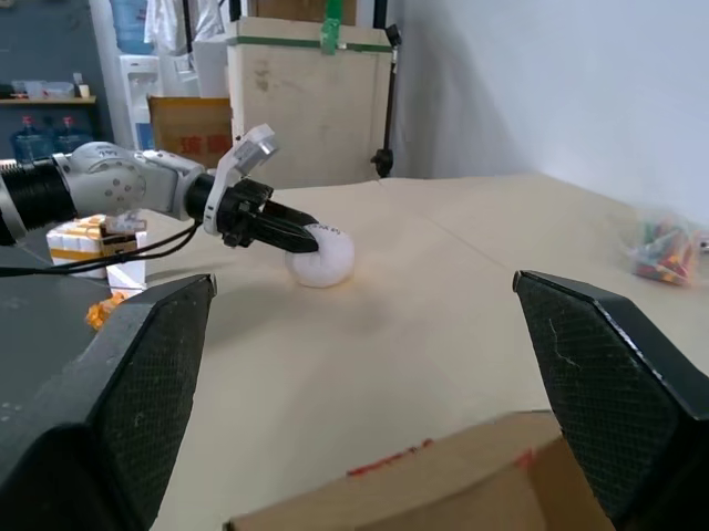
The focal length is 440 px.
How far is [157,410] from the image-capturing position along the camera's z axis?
7.0cm

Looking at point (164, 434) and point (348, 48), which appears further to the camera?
point (348, 48)

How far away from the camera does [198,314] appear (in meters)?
0.092

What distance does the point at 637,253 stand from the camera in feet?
1.715

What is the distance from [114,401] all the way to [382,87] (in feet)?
3.771

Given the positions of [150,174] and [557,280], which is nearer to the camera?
[557,280]

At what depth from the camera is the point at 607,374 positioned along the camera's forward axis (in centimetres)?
6.8

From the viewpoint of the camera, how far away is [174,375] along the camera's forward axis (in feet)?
0.252

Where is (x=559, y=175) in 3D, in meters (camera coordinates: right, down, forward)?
(0.450, -0.186, 0.903)

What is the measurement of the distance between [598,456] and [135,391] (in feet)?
0.246

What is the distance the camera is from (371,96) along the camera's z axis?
1.097 metres

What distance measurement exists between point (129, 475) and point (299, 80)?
105.0 cm

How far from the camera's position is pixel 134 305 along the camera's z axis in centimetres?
7.5

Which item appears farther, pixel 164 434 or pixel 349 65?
pixel 349 65

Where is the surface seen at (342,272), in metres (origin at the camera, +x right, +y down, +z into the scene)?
(-0.005, 0.010, 0.437)

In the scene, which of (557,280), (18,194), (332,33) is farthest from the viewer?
(332,33)

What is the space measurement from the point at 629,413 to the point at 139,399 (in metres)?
0.073

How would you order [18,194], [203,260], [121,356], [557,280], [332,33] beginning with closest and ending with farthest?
[121,356] → [557,280] → [18,194] → [203,260] → [332,33]

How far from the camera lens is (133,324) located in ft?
0.226

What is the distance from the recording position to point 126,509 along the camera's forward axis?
6.1 cm

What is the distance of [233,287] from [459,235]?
330 millimetres

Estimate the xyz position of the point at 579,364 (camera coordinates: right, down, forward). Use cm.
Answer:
(4.1, 1.8, 7.5)

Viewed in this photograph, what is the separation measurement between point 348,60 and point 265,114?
241mm
